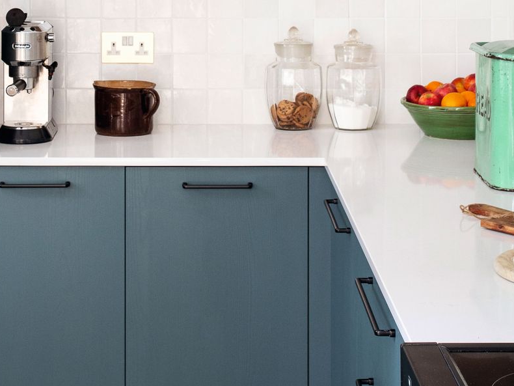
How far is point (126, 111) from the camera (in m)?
2.72
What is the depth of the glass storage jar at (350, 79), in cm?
289.1
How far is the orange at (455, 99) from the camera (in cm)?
259.4
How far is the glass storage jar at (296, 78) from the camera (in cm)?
288.1
